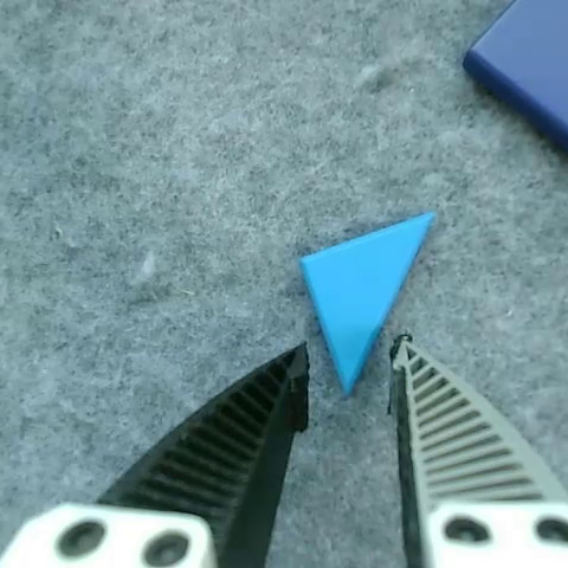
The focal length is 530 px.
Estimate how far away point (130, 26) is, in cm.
15.0
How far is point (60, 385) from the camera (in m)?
0.145
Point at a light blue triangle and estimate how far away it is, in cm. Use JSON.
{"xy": [355, 277], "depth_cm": 12.8}
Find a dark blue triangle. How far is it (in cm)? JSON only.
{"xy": [548, 58], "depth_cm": 12.4}
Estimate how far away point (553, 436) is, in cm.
12.6
